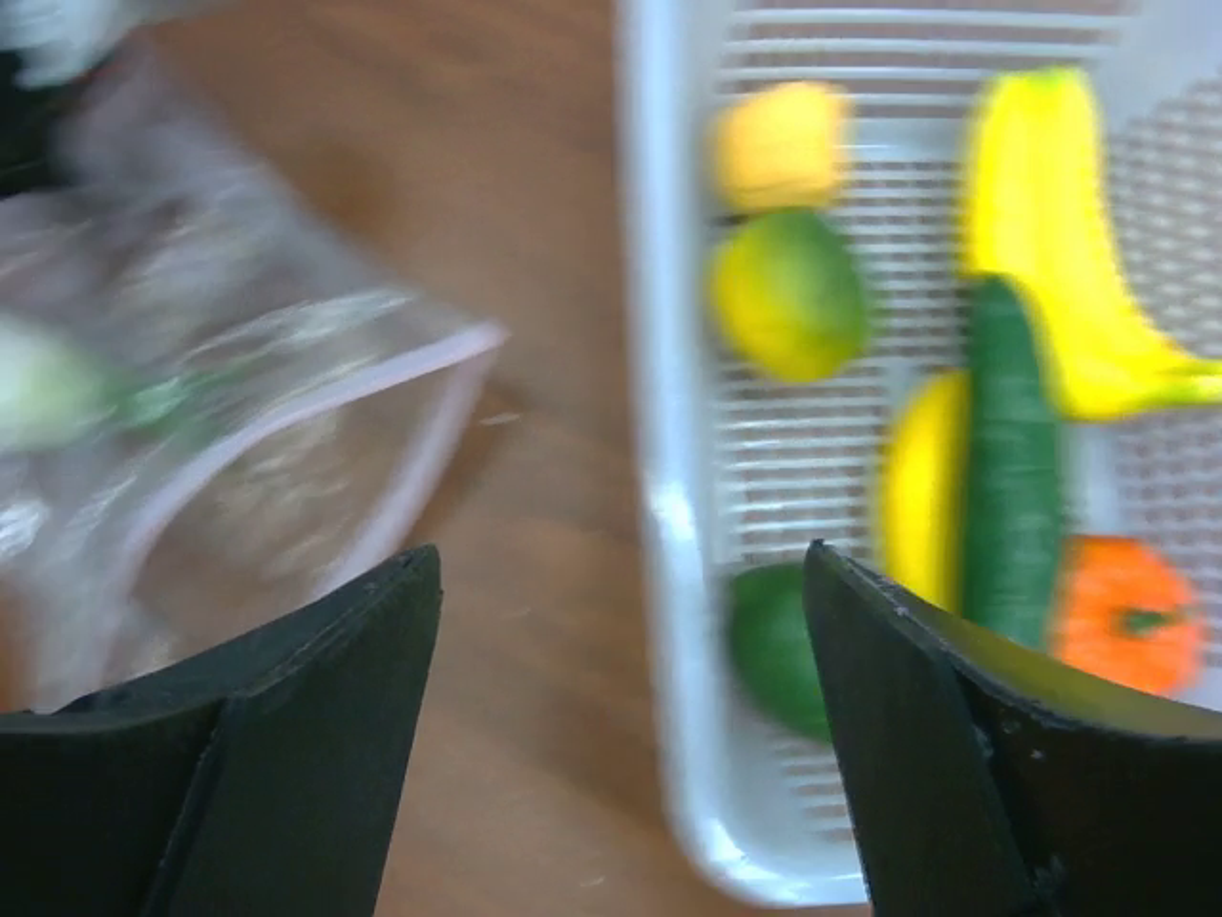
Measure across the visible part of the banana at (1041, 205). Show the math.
Real size ≈ 16.0 cm
Opposite edges: (987, 89), (1138, 411)
Apparent size = √((1138 − 987)² + (411 − 89)²) = 356 px
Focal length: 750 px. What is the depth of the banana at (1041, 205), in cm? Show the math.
Distance from the camera = focal length × real size ÷ apparent size = 750 × 16.0 ÷ 356 = 33.7 cm
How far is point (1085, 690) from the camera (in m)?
0.076
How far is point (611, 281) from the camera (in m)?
0.358
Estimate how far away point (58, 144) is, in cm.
31.7
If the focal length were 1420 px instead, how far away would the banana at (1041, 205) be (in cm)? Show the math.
Distance from the camera = focal length × real size ÷ apparent size = 1420 × 16.0 ÷ 356 = 63.8 cm
